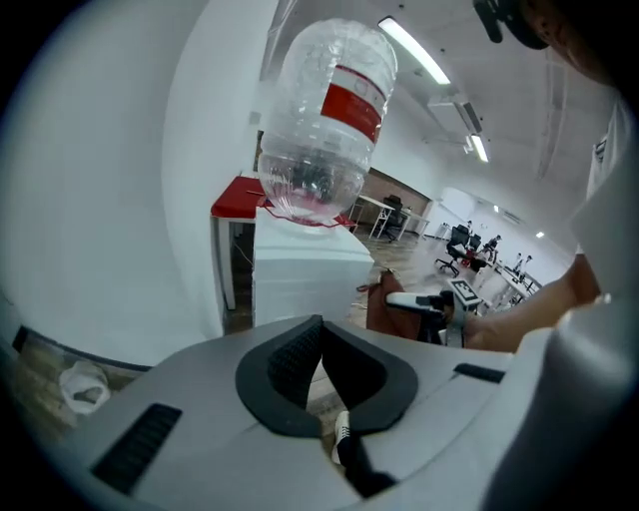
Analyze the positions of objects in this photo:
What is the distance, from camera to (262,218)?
339 millimetres

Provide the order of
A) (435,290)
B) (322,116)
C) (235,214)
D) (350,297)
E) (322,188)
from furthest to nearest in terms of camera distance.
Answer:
(435,290), (235,214), (350,297), (322,188), (322,116)

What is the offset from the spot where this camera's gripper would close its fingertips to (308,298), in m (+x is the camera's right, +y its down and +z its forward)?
(-0.034, 0.056, 0.224)

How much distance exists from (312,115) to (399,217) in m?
3.752

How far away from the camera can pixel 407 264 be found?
2493 mm

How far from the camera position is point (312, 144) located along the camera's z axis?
22.2 centimetres

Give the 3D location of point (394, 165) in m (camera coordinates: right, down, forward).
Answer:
(1.787, -2.044, 3.065)

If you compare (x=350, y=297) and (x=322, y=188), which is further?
(x=350, y=297)

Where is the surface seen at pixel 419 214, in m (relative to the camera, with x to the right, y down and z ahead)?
(3.286, -1.221, 4.324)

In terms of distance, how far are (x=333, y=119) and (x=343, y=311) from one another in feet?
1.518

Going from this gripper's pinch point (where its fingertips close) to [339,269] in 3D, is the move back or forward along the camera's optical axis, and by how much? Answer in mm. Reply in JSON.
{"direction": "forward", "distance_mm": 213}

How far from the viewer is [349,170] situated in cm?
27.1

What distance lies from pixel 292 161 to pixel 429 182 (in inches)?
200.24

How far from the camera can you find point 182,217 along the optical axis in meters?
0.282

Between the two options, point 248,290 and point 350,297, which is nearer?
point 350,297

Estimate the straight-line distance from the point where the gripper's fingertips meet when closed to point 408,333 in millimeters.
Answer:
183

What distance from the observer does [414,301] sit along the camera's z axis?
0.726ft

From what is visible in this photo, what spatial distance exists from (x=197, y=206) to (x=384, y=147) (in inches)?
143.91

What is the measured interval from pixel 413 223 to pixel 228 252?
5.097m

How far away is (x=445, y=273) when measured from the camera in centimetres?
264.3

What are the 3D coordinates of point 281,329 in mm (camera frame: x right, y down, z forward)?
(-23, 46, 81)

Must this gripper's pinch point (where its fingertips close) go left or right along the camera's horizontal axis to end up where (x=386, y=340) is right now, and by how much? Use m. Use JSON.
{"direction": "right", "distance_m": 0.029}

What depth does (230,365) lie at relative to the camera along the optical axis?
0.049 metres

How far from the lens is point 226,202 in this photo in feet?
2.096

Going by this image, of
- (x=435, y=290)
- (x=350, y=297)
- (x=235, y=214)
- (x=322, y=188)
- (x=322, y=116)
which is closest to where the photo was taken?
(x=322, y=116)

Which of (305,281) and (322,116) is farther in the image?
(305,281)

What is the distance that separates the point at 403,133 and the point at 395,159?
65.0 centimetres
